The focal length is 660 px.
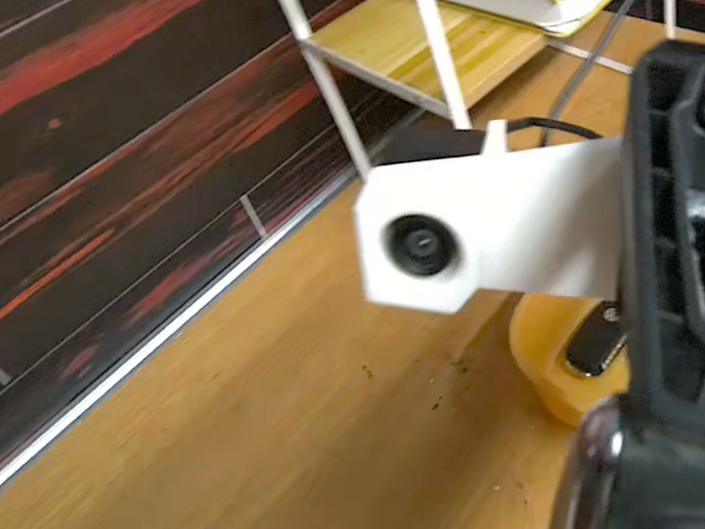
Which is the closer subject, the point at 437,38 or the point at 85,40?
the point at 437,38

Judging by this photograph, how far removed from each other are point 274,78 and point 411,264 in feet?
1.678

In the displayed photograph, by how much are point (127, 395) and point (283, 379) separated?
13.5 centimetres

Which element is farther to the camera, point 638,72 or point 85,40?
point 85,40

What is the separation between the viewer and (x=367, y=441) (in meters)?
0.516

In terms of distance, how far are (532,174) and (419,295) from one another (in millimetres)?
43

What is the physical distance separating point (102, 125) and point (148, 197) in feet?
0.235

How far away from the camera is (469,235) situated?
15.9 cm

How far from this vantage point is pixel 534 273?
0.159m

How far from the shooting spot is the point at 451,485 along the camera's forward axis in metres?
0.468

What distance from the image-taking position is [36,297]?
0.604m

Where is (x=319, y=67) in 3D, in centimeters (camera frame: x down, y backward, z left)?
(-16.8, -61.5, 2.5)

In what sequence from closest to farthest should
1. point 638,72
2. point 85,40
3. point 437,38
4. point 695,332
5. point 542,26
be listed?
1. point 695,332
2. point 638,72
3. point 437,38
4. point 542,26
5. point 85,40

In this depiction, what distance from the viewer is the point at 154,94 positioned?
0.588 metres

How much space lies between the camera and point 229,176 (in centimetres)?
66.2

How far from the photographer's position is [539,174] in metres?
0.148

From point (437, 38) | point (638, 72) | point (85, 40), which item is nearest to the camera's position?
point (638, 72)

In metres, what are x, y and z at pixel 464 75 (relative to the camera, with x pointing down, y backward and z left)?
(-0.133, -0.482, -0.085)

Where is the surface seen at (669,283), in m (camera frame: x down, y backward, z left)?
(0.003, -0.094, -0.049)

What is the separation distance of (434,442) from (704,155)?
1.351 feet

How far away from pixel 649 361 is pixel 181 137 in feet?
1.884

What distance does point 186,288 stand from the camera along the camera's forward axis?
682 millimetres

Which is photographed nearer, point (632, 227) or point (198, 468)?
point (632, 227)
